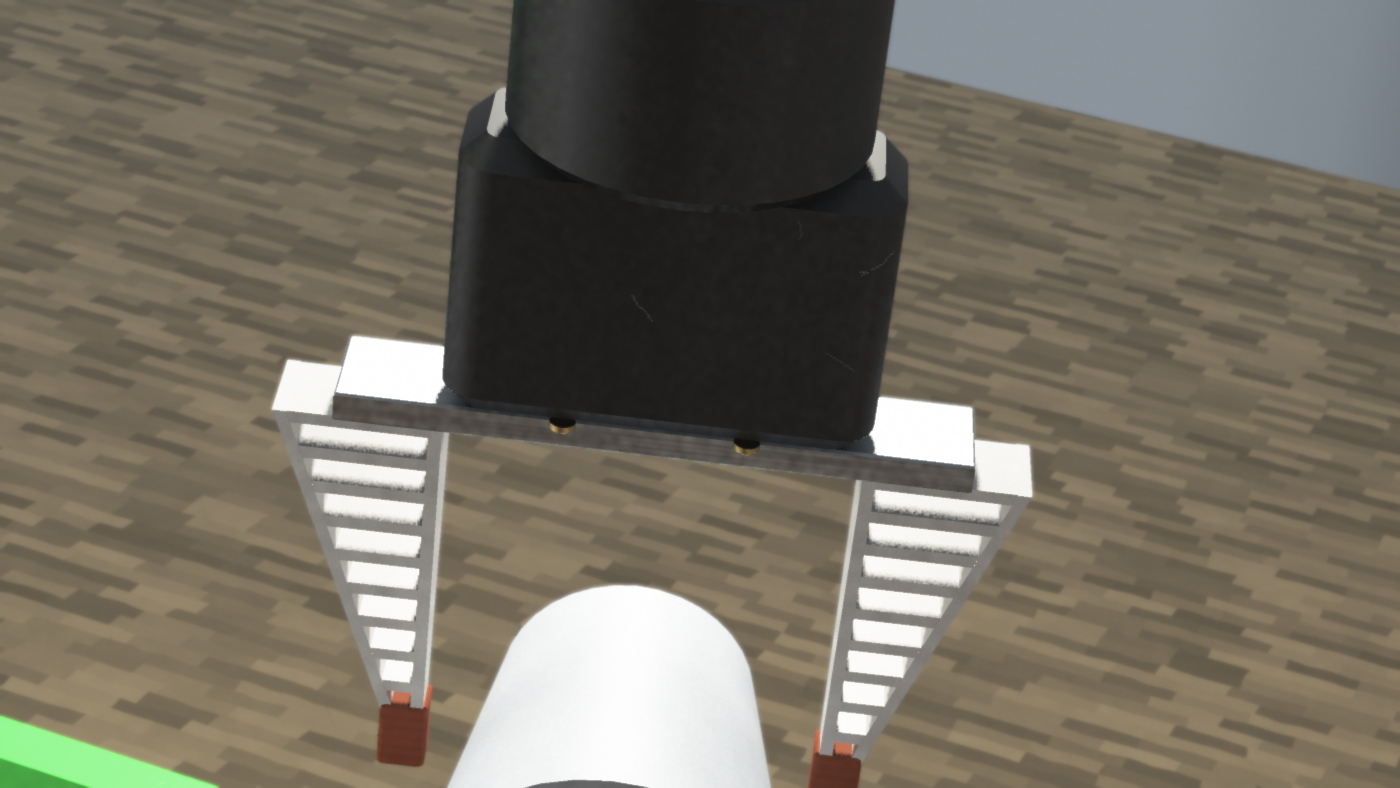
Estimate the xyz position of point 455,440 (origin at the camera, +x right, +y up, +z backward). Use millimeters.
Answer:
(-272, -52, -3767)

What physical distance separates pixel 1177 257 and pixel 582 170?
4038mm

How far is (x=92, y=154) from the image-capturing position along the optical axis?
4420 mm

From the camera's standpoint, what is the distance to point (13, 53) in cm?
473.2

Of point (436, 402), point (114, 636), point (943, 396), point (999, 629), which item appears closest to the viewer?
point (436, 402)

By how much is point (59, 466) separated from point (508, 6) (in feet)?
5.823

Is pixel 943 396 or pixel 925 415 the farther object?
pixel 943 396

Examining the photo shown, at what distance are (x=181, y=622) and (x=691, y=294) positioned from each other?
2.771 m

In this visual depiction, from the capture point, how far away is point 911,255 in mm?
4446

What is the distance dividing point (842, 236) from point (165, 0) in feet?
14.870

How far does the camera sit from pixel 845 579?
0.645 meters

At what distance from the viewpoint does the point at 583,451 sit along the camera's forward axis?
3781mm

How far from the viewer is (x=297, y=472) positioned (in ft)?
2.080

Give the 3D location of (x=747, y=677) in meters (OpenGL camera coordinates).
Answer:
(0.010, -0.059, -0.701)

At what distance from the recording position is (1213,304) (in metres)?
4.417

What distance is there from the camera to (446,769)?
312.5 centimetres

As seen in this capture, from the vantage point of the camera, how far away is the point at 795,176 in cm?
57.7

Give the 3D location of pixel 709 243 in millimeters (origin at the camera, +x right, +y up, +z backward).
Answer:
(2, 27, -597)

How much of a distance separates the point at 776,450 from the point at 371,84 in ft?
13.853

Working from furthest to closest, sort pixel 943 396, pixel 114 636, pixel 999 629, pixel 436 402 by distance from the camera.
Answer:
pixel 943 396 → pixel 999 629 → pixel 114 636 → pixel 436 402

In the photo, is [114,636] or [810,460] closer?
[810,460]

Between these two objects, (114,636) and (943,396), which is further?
(943,396)

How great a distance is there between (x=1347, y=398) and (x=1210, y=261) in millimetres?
431
